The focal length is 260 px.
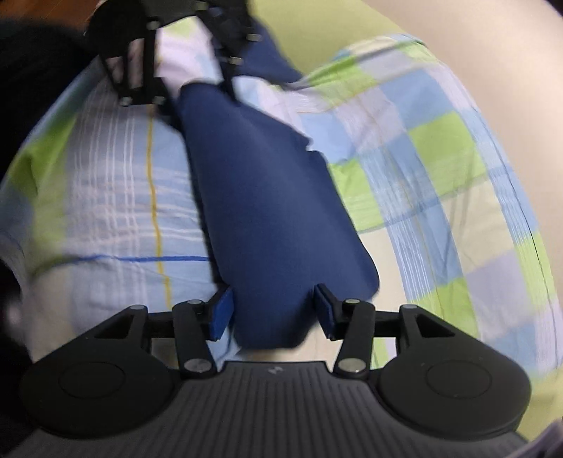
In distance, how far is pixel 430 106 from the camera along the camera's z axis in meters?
0.52

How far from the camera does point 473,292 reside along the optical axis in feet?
1.45

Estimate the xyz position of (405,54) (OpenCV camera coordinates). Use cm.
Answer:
(33.5, -50.1, 54.0)

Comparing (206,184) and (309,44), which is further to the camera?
(309,44)

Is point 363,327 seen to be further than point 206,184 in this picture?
No

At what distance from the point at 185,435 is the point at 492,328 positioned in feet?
2.00

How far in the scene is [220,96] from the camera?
0.671ft

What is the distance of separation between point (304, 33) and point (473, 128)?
62.3 cm

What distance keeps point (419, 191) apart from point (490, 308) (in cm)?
30.5

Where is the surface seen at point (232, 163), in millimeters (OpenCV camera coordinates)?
(-35, -49, 173)

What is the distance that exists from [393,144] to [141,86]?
1.782 ft

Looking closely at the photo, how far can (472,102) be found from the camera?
47.2 cm

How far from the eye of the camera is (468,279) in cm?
45.1

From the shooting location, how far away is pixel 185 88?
19.7 centimetres

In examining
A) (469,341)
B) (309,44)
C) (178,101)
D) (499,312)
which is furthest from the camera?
(309,44)

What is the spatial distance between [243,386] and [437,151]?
2.063ft

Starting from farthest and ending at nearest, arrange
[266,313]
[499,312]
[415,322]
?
[499,312] > [266,313] > [415,322]

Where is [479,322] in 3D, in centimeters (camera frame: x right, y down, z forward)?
(41.3, 18.2, 42.0)

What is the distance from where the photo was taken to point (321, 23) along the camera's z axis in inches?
26.63

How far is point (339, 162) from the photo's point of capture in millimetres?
552

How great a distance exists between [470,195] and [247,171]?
0.53 metres

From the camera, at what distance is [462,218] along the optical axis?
47.5cm
